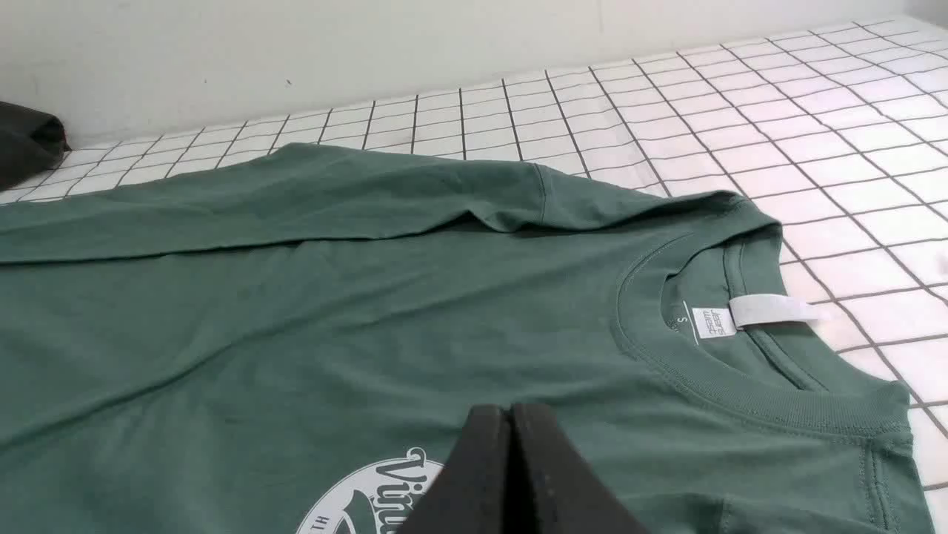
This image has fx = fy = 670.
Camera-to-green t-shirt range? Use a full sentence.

The estimated depth of the green t-shirt from the camera is 39.5 cm.

